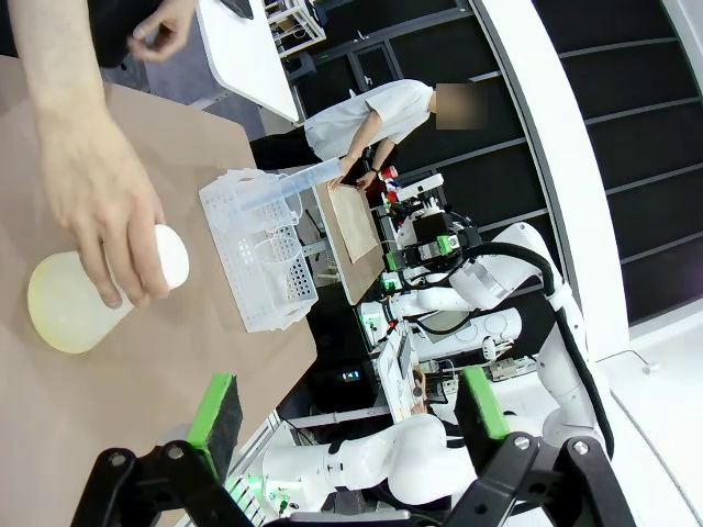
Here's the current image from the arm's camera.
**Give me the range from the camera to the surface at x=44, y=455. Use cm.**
25.8

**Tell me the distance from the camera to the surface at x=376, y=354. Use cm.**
188.3

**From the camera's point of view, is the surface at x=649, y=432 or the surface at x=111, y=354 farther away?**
surface at x=649, y=432

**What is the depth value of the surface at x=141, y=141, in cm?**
52.4

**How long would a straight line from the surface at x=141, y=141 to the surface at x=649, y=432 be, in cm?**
395.4

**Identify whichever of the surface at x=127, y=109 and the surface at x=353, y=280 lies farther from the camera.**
surface at x=353, y=280

